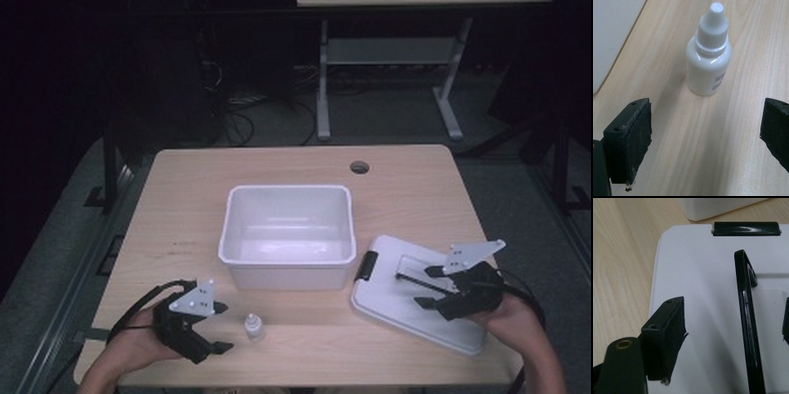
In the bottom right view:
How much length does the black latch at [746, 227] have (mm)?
67 millimetres
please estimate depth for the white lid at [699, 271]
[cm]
16.0 centimetres
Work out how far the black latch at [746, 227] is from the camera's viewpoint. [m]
0.177 metres
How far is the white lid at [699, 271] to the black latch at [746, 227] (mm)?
67 millimetres
